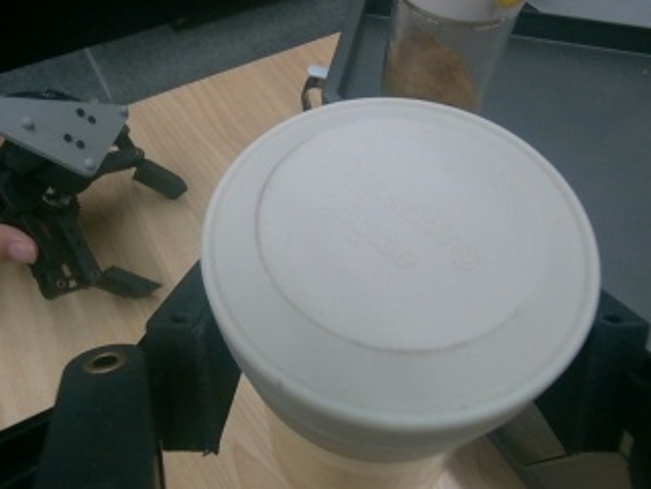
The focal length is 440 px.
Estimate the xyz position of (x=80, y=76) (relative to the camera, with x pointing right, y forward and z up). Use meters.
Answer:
(-0.784, 1.431, 0.538)

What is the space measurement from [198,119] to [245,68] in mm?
86

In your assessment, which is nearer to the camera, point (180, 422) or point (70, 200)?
point (180, 422)

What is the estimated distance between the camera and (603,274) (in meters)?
0.201

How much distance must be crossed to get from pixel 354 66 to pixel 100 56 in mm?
1529

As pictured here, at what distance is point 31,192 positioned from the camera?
271mm

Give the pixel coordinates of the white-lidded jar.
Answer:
(399, 265)

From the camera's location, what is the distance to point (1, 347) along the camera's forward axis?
1.007 ft

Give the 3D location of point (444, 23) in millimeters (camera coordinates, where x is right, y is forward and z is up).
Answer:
(49, 179, 90)

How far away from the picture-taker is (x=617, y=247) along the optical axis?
8.20 inches

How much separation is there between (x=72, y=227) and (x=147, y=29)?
150.0 centimetres

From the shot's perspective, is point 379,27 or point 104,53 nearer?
point 379,27

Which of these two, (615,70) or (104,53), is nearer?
(615,70)

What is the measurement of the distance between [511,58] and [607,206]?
125mm

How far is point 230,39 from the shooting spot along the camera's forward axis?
154.7 centimetres

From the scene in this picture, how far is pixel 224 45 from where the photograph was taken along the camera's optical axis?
1.526 meters

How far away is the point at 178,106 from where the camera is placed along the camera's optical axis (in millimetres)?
436

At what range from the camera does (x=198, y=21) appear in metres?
1.606
